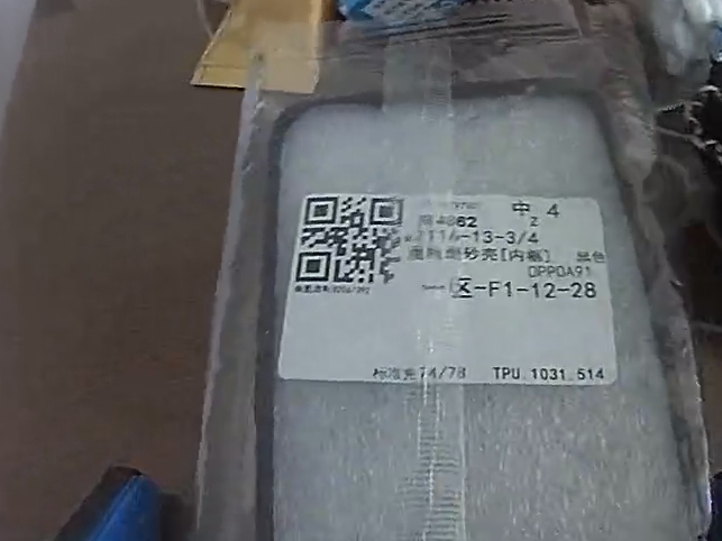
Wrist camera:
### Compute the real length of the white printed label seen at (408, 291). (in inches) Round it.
Around 2 inches long.

